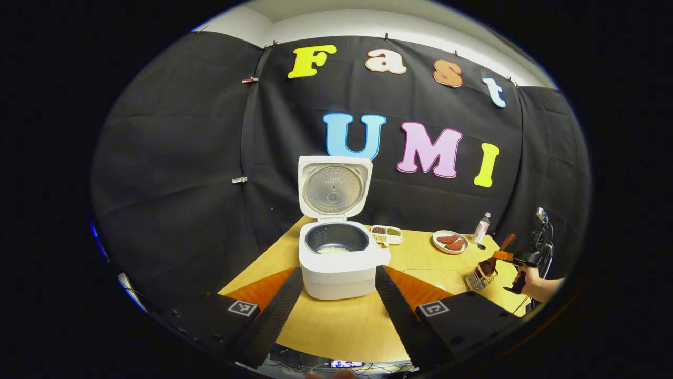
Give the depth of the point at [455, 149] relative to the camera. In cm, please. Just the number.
72.8

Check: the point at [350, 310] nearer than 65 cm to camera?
yes

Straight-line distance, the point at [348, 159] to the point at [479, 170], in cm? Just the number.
83.3

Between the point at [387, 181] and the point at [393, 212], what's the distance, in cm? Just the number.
20.5

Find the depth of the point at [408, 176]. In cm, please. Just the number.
83.5

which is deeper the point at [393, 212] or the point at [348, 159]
point at [393, 212]

